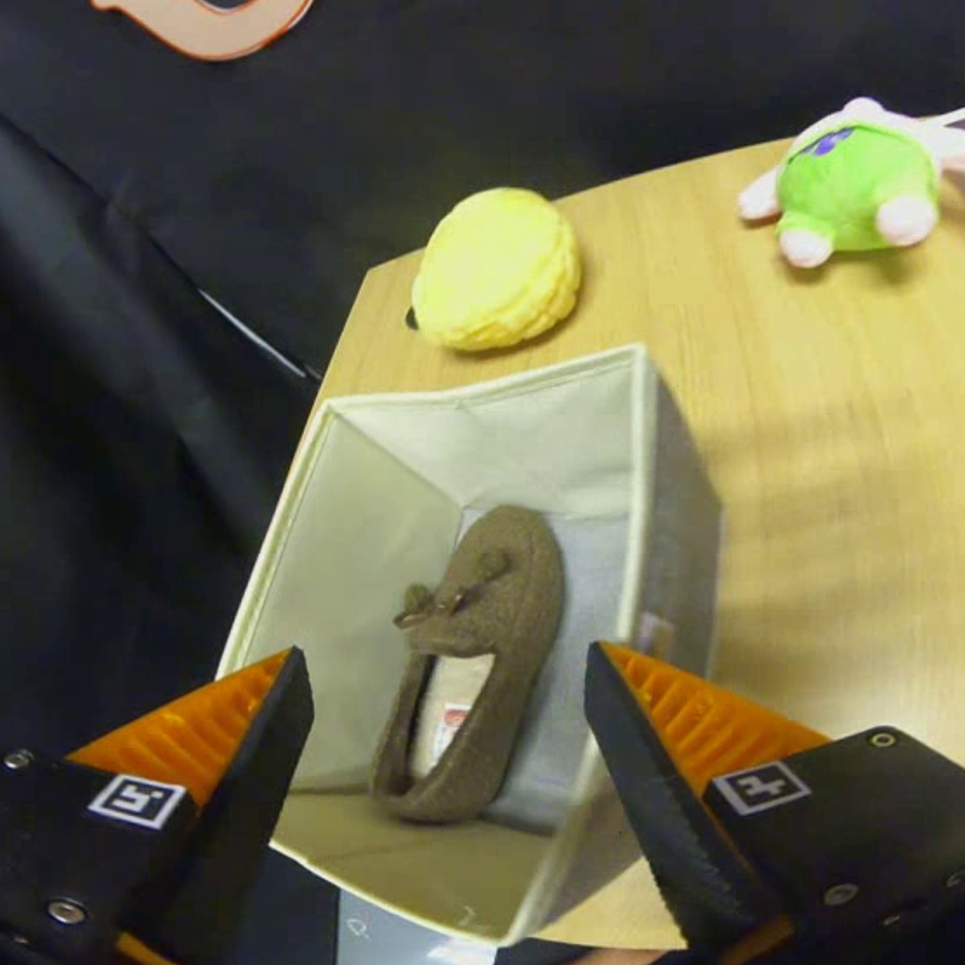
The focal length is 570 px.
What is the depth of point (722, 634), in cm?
27.6
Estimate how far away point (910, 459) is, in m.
0.256
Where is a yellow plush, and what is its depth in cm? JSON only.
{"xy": [497, 273], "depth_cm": 44.4}
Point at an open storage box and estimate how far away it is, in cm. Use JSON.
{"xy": [377, 504], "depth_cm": 31.2}
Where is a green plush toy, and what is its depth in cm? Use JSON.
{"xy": [854, 184], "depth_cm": 26.5}
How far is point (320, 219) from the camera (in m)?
0.743
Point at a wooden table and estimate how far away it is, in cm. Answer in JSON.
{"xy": [879, 436], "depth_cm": 27.7}
